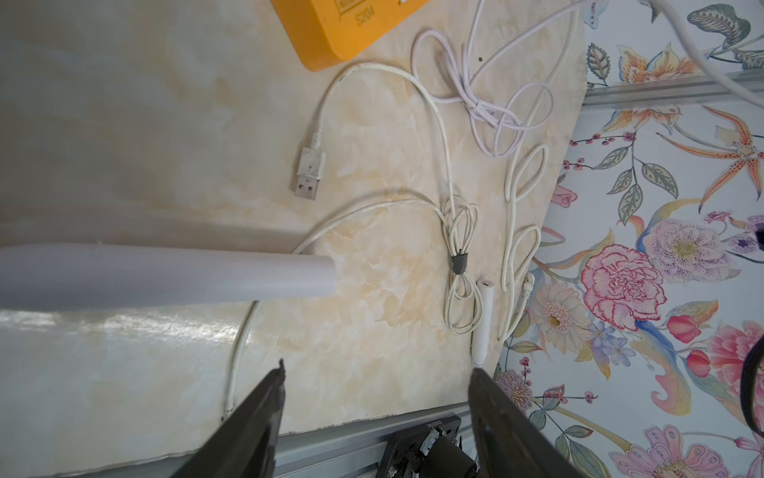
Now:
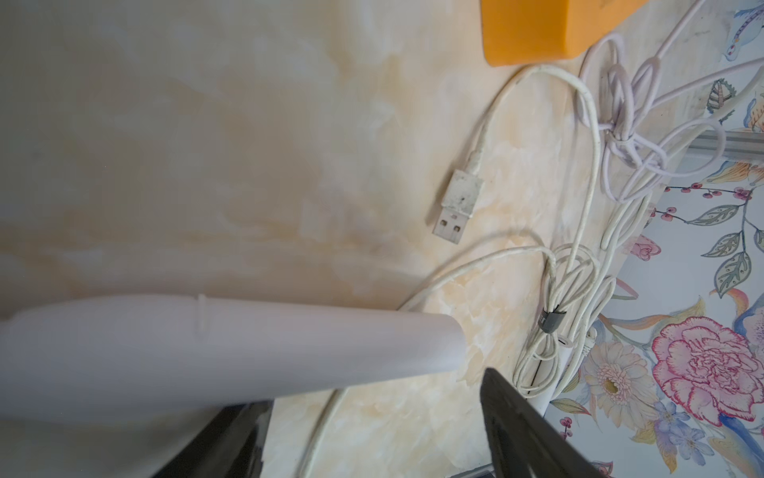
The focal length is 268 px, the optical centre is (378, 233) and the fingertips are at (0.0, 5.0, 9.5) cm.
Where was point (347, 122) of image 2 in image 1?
[194, 126]
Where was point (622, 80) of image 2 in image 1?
[451, 62]
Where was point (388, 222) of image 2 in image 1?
[254, 191]
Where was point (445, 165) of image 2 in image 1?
[295, 146]
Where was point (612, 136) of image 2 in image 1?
[466, 105]
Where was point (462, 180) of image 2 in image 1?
[307, 154]
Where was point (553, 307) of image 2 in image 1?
[455, 251]
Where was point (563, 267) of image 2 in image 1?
[451, 215]
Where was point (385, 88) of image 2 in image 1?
[220, 100]
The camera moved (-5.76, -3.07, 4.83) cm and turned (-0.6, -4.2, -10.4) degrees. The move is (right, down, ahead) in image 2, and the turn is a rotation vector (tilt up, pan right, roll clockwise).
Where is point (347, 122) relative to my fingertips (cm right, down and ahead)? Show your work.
Same point in image 1: (194, 126)
Lens distortion: small
Corrected for the turn = (194, 126) rotated by (0.6, 4.2, 10.4) degrees = (242, 99)
Parallax in x = 242 − 347 = -105 px
Pixels from centre = 242 − 378 = -136 px
Depth = (focal length × move right − pixels from centre × move ahead) ÷ parallax = (268 × (-5.76) − (-136) × 4.83) ÷ (-105) = (-1543.68 − (-656.88)) ÷ (-105) = -886.8 ÷ (-105) = 8.4 cm
Right of the camera ≈ -1.0 cm
Down from the camera ≈ -3.2 cm
From the fingertips = (right, down, depth) − fingertips = (-1.0, -3.2, 8.4) − (0.0, 5.0, 9.5) = (-1.0, -8.2, -1.1) cm
Between the fingers? no
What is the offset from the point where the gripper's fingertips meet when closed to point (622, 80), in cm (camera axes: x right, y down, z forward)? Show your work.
Same point in image 1: (451, 62)
Lens distortion: small
Corrected for the turn = (451, 62) rotated by (0.6, 4.2, 10.4) degrees = (504, 72)
Parallax in x = 504 − 622 = -118 px
Pixels from centre = 504 − 378 = 126 px
Depth = (focal length × move right − pixels from centre × move ahead) ÷ parallax = (268 × (-5.76) − 126 × 4.83) ÷ (-118) = (-1543.68 − 608.58) ÷ (-118) = -2152.26 ÷ (-118) = 18.2 cm
Right of the camera ≈ 16.6 cm
Down from the camera ≈ -9.7 cm
From the fingertips = (right, down, depth) − fingertips = (16.6, -9.7, 18.2) − (0.0, 5.0, 9.5) = (16.6, -14.7, 8.7) cm
Between the fingers? no
